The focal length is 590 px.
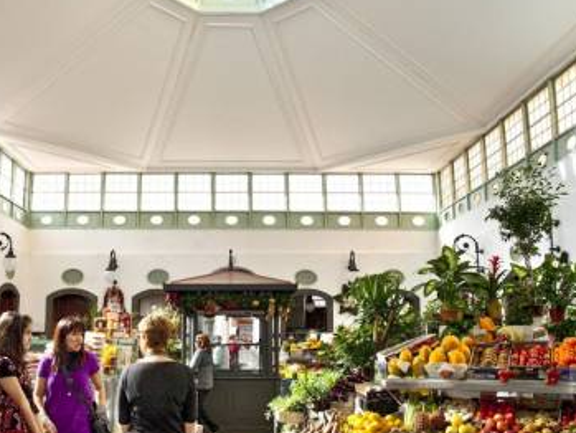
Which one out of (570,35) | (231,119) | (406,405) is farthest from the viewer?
(231,119)

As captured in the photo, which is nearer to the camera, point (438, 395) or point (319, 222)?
point (438, 395)

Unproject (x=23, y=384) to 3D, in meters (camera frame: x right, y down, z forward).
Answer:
(-1.68, 1.06, 3.50)

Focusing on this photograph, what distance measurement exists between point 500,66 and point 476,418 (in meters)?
8.76

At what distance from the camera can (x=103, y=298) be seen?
14.6m

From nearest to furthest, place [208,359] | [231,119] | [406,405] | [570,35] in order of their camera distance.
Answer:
[406,405], [208,359], [570,35], [231,119]

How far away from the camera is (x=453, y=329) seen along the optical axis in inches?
189

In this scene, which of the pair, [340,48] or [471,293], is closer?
[471,293]

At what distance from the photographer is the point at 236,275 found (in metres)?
9.95

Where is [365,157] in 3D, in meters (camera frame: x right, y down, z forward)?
(1.86, -1.41, 15.09)

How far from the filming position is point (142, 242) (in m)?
15.4

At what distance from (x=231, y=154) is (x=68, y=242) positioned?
16.1 feet

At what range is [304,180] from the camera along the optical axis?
53.8 feet

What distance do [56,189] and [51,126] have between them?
326 centimetres

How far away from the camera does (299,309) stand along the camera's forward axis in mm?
13191

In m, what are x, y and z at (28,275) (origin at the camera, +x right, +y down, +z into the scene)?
(-6.81, 1.53, 14.73)

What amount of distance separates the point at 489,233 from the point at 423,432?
9.54m

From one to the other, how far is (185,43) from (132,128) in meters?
2.69

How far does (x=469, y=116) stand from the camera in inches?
522

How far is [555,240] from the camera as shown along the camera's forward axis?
1089 cm

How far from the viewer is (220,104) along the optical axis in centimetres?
1356

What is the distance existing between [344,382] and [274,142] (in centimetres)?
999

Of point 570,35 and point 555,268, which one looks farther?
point 570,35
